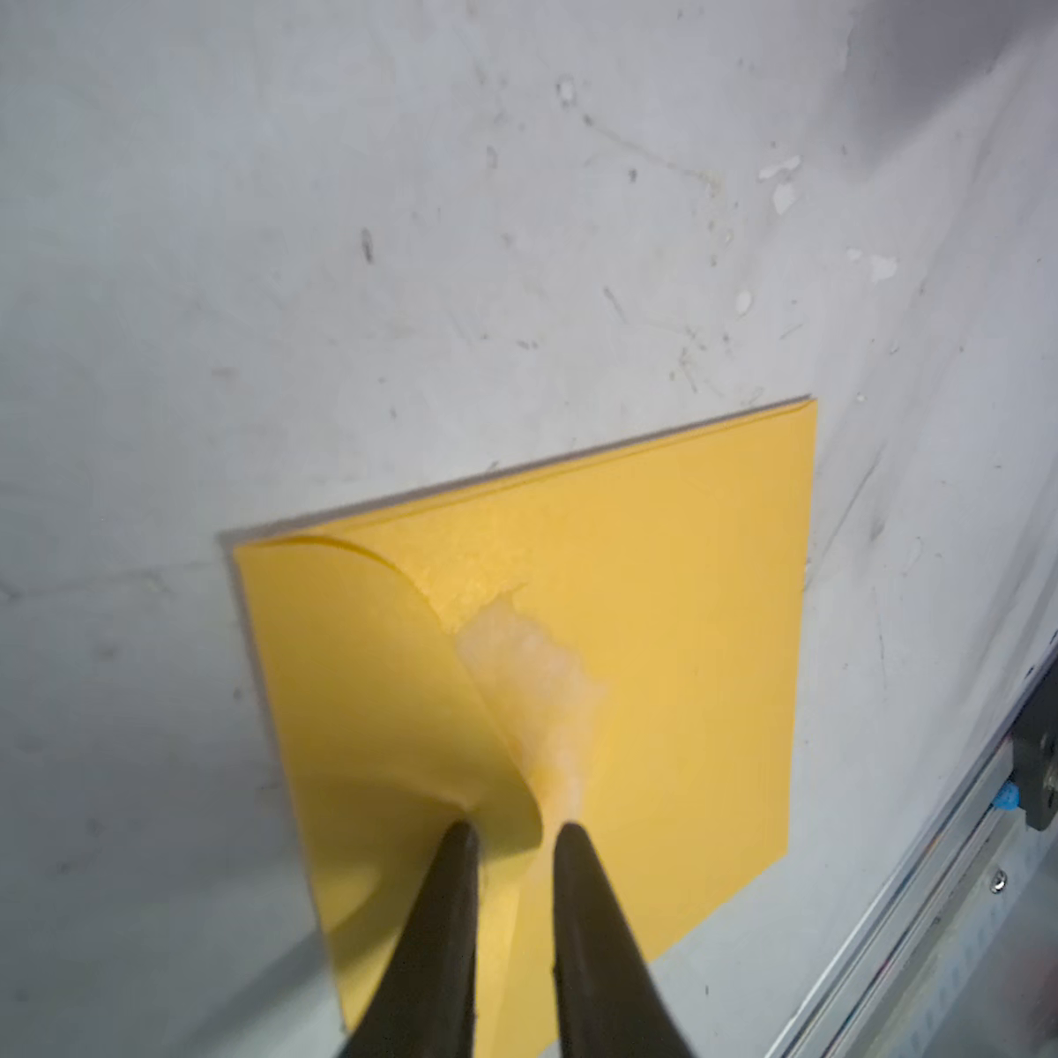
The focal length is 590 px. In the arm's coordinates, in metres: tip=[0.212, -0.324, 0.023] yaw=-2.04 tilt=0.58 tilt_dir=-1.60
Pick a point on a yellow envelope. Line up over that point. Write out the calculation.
Yellow envelope: at (527, 644)
Spot straight below the gripper: (508, 837)
Error right in the picture ~ 0.004 m
Error up in the picture ~ 0.031 m
Picture right, in the arm's axes = (cos(yaw), sin(yaw)) = (cos(-2.04), sin(-2.04)) = (-0.452, -0.892)
Picture up, in the arm's axes = (-sin(yaw), cos(yaw)) = (0.892, -0.452)
Move = error right * picture right + error up * picture up = 0.004 * (-0.452, -0.892) + 0.031 * (0.892, -0.452) = (0.026, -0.018) m
New position = tip + move = (0.212, -0.324) + (0.026, -0.018) = (0.238, -0.342) m
Length of the move = sqrt(0.026**2 + (-0.018)**2) = 0.032 m
Lined up already (within 0.02 m)? 0.032 >= 0.02, so no
